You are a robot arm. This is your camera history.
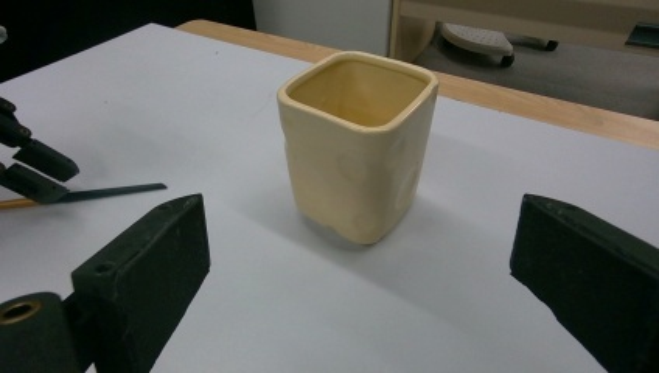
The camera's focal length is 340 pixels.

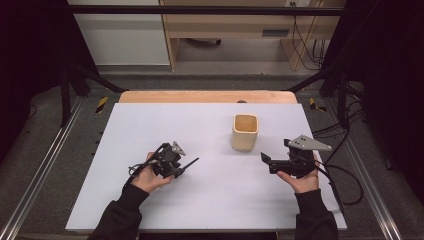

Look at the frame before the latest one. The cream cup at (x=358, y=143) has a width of 9.7cm.
